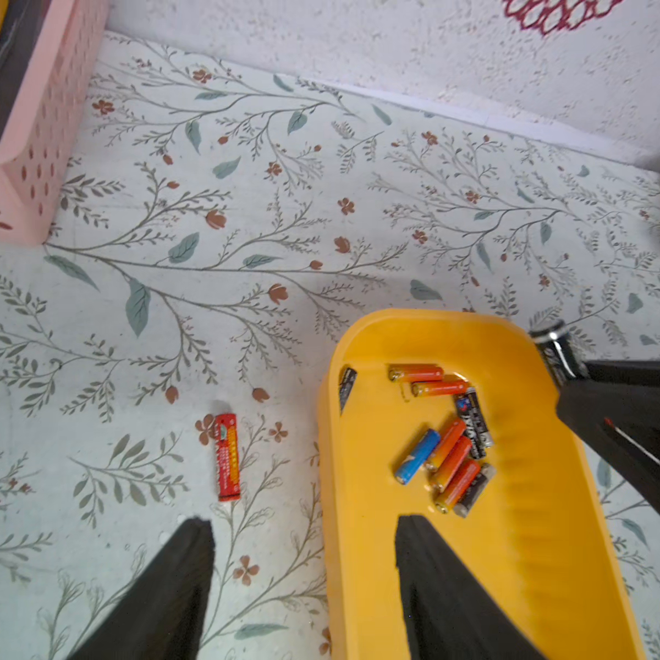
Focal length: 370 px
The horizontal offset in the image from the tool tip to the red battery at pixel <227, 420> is 2.1 in to the left.
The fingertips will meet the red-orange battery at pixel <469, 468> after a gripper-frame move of 4.3 in to the right, 4.5 in down and 5.1 in forward.
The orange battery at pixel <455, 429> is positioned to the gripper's right.
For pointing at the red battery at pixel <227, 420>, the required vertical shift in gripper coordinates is down.
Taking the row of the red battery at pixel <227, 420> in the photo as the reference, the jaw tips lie below it.
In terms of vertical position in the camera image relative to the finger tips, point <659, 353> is further up.
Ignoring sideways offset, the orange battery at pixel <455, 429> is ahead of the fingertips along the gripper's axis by 5.8 in.
